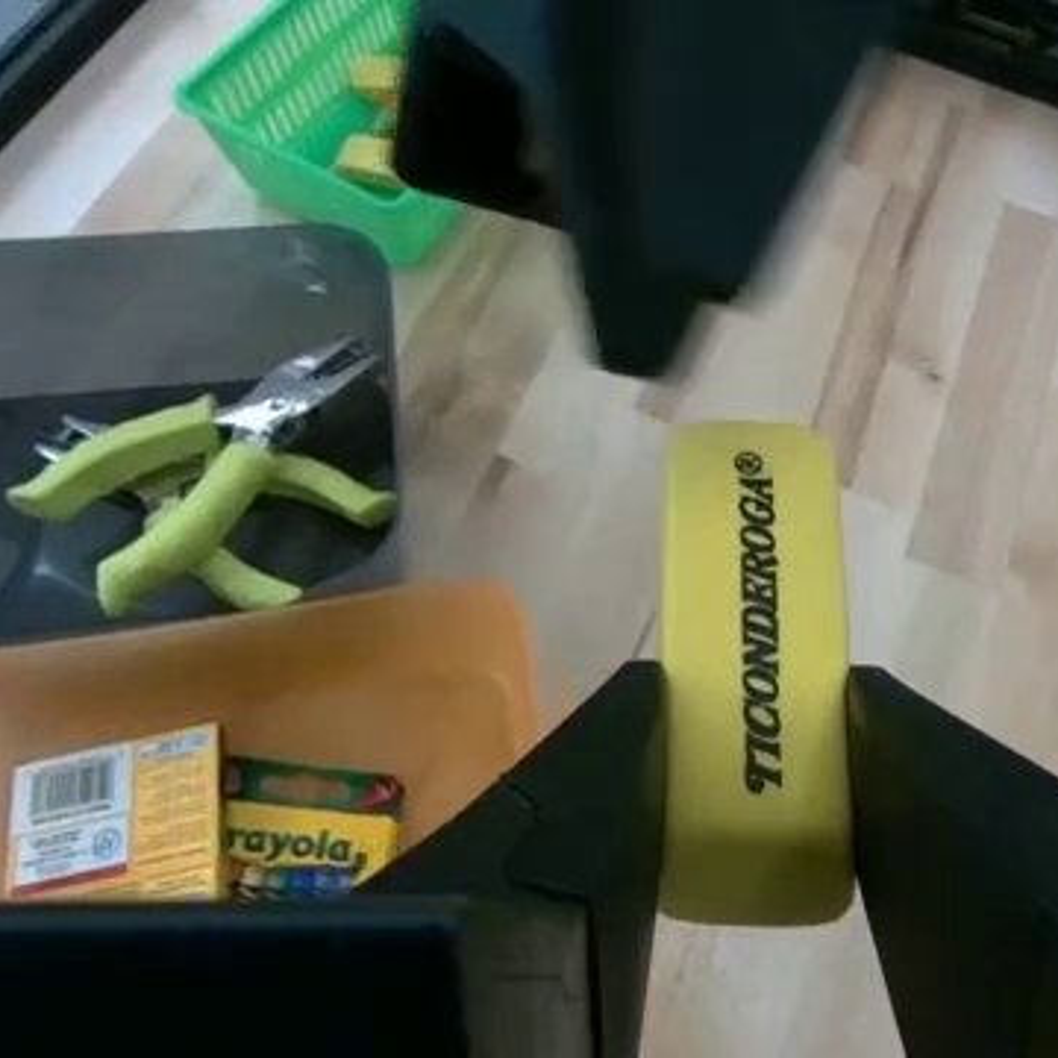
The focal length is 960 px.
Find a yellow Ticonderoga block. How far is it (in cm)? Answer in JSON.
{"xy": [756, 841], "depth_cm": 9.0}
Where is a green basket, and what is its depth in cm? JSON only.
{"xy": [274, 101], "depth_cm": 42.2}
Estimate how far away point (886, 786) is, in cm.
8.6
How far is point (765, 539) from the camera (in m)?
0.106
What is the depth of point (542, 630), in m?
0.360
